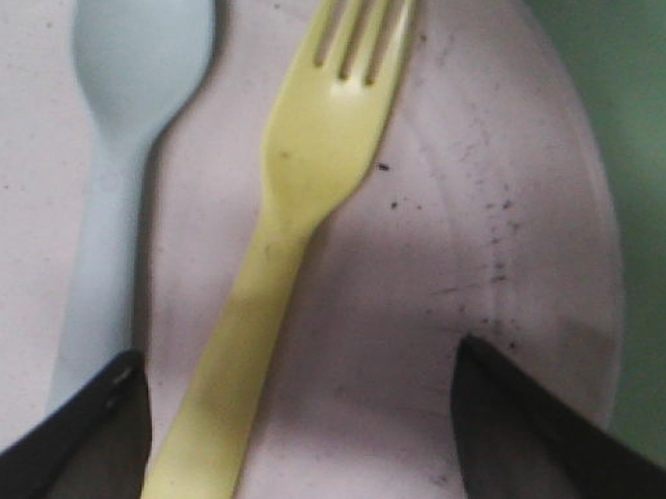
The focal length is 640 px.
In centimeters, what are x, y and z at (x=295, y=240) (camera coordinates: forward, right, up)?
(14.7, -0.9, 0.2)

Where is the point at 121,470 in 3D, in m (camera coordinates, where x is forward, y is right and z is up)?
(0.096, -0.031, -0.032)

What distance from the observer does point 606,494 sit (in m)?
0.07

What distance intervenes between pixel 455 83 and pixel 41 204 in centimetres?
10.0

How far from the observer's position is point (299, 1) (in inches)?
5.68

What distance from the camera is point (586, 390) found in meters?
0.13

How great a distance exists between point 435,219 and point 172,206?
0.06m

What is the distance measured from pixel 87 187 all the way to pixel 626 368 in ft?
0.43

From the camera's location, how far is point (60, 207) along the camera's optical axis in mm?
151

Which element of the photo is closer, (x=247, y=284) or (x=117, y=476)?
(x=117, y=476)

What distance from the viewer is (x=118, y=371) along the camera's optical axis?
10.2 centimetres

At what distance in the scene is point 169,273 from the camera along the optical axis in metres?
0.15

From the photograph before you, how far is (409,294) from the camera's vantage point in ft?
0.50

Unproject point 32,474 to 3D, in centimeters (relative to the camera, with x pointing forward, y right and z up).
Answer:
(7.5, -3.5, -2.6)

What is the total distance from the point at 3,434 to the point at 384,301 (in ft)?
0.32

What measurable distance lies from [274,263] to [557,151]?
64 mm

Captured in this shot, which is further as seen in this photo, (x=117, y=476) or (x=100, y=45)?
(x=100, y=45)

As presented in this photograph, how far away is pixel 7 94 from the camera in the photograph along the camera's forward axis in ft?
0.49

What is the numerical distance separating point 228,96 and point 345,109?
28 mm

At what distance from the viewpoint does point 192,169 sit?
5.88 inches

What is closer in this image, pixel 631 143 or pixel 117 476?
pixel 117 476
